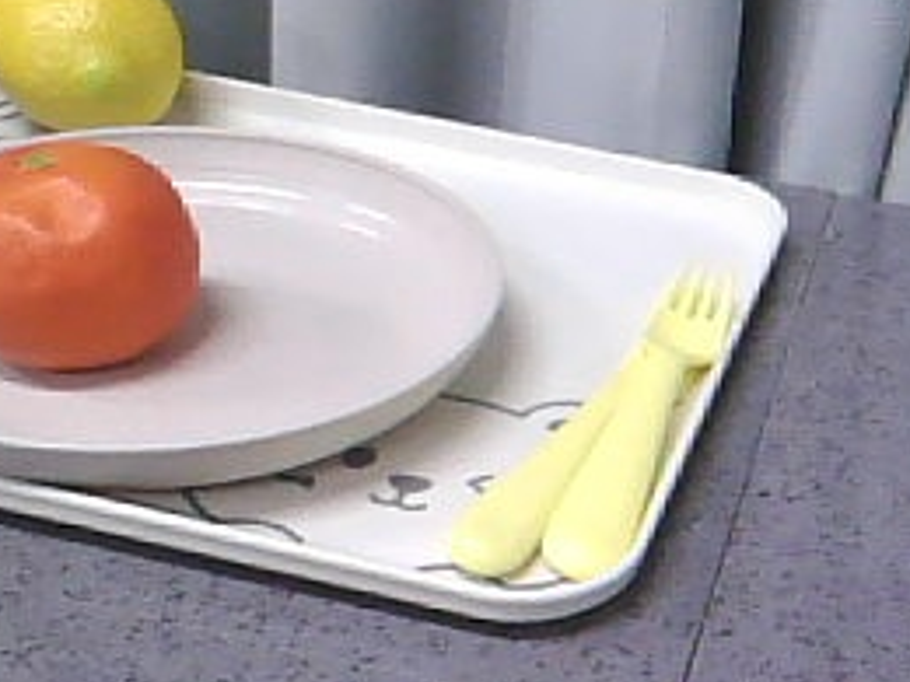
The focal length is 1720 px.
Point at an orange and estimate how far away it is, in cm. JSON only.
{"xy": [64, 246], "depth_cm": 46.1}
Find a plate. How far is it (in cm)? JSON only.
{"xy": [351, 281], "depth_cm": 56.0}
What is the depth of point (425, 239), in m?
0.567
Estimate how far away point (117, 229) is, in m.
0.468
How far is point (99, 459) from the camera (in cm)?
42.9
